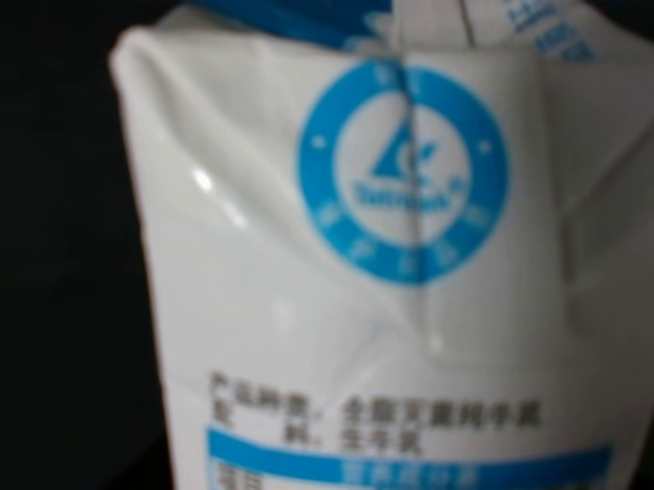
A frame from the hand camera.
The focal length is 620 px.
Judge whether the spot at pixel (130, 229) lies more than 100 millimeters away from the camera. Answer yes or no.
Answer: Yes
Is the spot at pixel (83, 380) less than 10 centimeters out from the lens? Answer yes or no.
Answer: No
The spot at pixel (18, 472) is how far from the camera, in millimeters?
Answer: 282 millimeters
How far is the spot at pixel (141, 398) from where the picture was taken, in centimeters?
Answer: 27.4 centimeters
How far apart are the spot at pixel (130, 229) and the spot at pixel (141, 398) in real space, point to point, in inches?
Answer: 3.0 inches
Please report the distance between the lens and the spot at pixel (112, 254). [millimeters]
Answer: 259 millimeters
